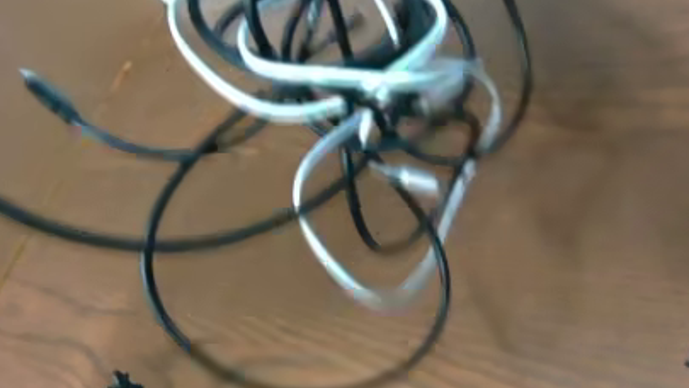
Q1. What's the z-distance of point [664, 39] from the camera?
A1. 33.6 cm

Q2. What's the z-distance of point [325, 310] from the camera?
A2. 41.1 cm

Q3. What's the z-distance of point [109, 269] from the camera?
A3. 66.3 cm

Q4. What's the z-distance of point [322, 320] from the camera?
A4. 40.8 cm

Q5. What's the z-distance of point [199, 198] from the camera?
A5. 61.2 cm

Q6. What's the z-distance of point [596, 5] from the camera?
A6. 38.6 cm

